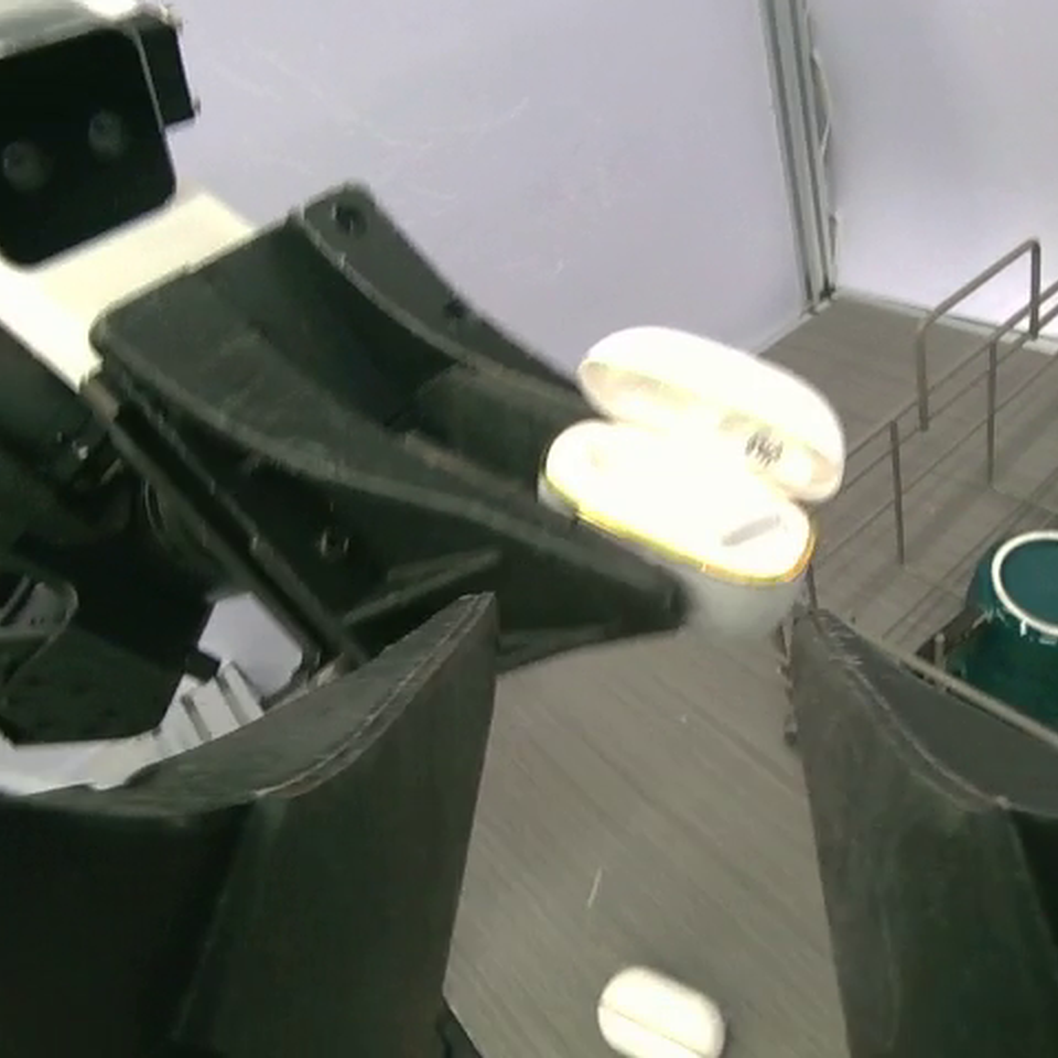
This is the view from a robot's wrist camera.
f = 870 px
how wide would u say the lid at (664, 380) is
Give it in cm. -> 1.6
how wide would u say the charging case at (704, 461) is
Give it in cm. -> 4.8
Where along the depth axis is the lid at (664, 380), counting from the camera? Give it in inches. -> 6.0
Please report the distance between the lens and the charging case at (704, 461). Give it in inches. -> 6.0
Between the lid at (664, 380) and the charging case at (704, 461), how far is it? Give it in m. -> 0.016
